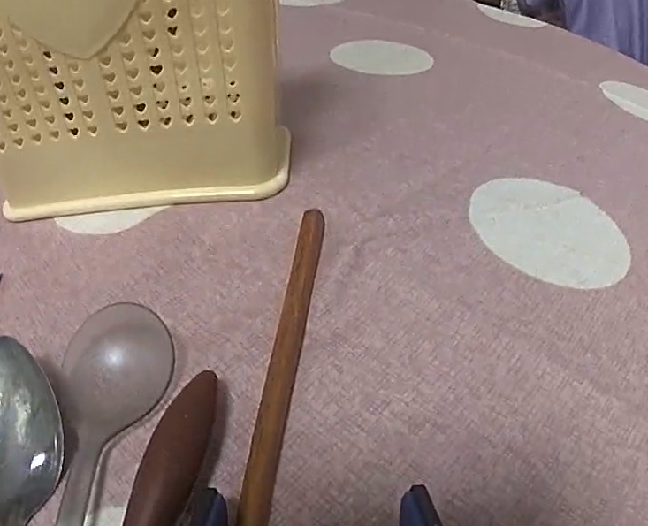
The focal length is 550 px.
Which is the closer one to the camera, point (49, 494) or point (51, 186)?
point (49, 494)

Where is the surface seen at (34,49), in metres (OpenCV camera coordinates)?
(-0.105, -0.084, 0.171)

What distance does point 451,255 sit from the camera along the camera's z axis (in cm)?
19.3

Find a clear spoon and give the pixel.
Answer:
[115,369]

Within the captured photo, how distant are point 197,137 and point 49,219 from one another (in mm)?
80

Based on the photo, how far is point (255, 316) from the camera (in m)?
0.172

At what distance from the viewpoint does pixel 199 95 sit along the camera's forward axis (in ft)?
0.629

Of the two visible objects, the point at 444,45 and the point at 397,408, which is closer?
the point at 397,408

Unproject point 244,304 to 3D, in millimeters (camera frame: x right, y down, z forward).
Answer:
(-26, 13, 176)

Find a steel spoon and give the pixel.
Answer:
[10, 430]

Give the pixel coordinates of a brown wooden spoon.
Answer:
(172, 457)

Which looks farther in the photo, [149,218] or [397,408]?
[149,218]

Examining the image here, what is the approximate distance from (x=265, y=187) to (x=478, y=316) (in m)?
0.100

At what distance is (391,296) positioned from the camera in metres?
0.178

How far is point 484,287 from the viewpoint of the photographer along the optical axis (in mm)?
181

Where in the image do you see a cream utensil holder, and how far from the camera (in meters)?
(102,24), 0.167 meters

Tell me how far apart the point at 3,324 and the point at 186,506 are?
0.348ft

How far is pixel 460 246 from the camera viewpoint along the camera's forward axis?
0.648 ft

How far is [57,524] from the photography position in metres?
0.116

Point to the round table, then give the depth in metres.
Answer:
[579,369], 0.154 metres

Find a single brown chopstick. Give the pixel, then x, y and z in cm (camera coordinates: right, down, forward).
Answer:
(265, 447), at (-1.5, 4.7, 13.3)

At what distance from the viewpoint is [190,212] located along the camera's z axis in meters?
0.216

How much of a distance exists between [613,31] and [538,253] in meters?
0.584
